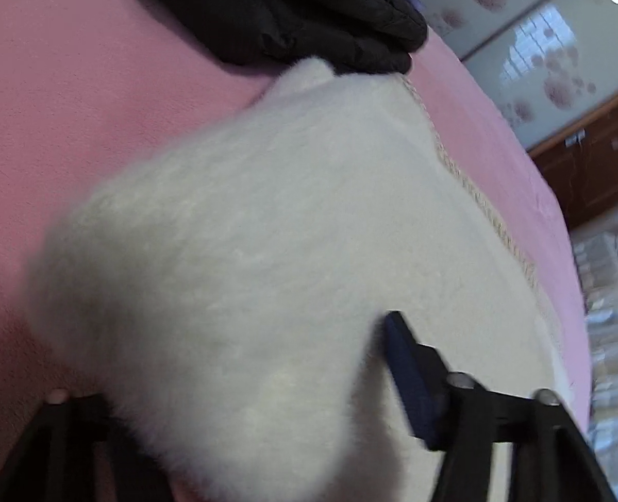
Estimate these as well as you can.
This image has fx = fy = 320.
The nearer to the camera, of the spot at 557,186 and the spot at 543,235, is the spot at 543,235.
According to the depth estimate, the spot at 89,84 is 10.6 centimeters from the camera.
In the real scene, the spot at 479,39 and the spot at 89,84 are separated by 201.3 centimeters, point to point.
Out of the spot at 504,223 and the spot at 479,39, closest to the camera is the spot at 504,223.
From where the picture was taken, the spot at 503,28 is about 121.7 centimeters away.
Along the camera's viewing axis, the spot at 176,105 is 13.3 centimeters out.
